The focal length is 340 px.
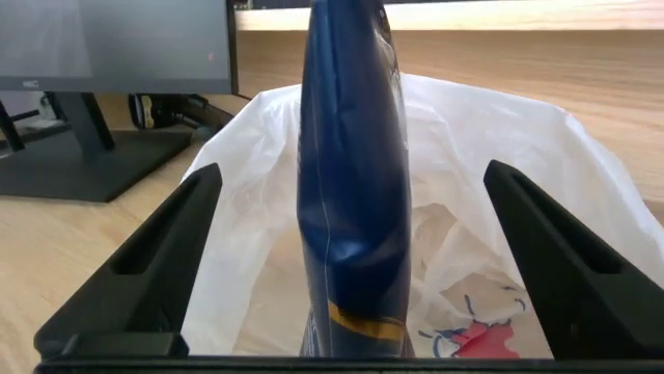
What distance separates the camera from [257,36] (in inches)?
15.23

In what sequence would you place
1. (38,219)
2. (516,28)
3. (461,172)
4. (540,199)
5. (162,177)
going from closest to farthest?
(540,199) → (461,172) → (516,28) → (38,219) → (162,177)

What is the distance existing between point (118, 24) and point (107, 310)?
1.288 feet

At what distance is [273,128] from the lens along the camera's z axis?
0.620ft

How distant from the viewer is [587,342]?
2.89 inches

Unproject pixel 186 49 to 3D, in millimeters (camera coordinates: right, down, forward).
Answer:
(-147, -141, 345)

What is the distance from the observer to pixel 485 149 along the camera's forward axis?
177 mm

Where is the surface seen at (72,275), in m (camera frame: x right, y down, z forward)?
(-0.210, 0.072, 0.275)

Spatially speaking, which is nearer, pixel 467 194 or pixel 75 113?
pixel 467 194

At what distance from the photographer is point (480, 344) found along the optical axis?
0.20 meters

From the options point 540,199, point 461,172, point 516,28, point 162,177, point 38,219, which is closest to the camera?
point 540,199

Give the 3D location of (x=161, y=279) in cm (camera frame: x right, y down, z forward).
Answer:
(-3.8, 2.1, 7.7)

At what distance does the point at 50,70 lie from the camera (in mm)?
388

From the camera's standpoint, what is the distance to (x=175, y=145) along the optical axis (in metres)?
0.47

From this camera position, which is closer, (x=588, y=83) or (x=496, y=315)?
(x=496, y=315)

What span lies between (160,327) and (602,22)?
0.883 feet

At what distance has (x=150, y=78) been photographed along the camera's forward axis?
0.36 metres

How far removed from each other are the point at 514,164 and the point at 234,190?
0.14 m

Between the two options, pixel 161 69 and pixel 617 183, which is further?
pixel 161 69

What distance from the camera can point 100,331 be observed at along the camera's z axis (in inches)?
2.42

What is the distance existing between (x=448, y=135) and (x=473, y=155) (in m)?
0.02

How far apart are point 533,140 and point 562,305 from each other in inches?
4.11

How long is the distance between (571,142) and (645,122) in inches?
8.06
